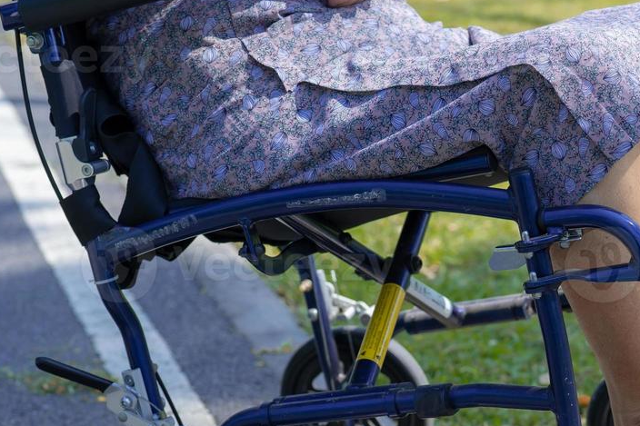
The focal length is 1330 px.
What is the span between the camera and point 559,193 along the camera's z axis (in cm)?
203

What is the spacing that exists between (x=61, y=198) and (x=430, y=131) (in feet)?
2.36

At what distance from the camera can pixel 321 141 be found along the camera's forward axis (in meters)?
2.16

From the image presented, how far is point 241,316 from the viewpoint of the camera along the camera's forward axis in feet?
13.1

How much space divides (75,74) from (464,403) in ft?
2.88

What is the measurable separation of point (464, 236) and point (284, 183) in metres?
2.40

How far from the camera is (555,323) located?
2022mm

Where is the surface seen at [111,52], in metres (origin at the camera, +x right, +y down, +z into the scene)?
(-0.36, -0.28, 2.39)

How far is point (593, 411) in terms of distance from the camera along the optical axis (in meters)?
2.72

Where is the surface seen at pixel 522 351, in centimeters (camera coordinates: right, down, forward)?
(56, 38, 364)

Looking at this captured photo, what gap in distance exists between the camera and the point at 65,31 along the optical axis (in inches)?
92.6

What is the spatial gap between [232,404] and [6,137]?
2762 mm

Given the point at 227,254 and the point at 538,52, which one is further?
the point at 227,254

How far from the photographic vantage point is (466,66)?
2.08 meters

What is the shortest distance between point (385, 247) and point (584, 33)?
2.28 metres

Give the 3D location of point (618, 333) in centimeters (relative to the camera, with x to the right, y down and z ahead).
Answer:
(49, 20, 214)

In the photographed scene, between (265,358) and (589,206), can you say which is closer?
(589,206)

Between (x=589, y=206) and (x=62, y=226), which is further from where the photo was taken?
(x=62, y=226)

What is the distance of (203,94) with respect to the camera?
7.49ft

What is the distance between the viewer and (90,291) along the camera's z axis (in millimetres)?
4099

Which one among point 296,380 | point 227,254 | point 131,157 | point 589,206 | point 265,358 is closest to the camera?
point 589,206

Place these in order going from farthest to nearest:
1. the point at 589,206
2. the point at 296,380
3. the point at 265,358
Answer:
the point at 265,358, the point at 296,380, the point at 589,206

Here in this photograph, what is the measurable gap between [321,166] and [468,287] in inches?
76.3
